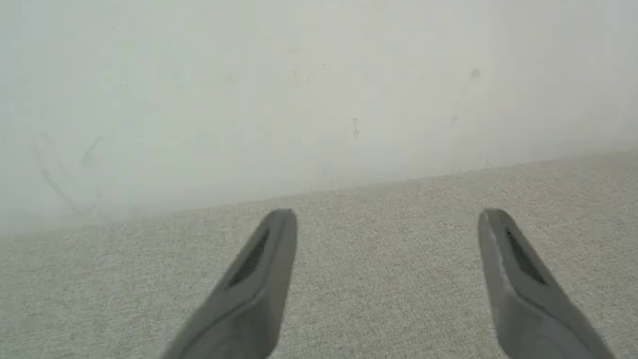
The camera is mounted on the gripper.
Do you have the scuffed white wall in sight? yes
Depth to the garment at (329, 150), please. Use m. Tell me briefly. I don't see the garment anywhere in the frame.
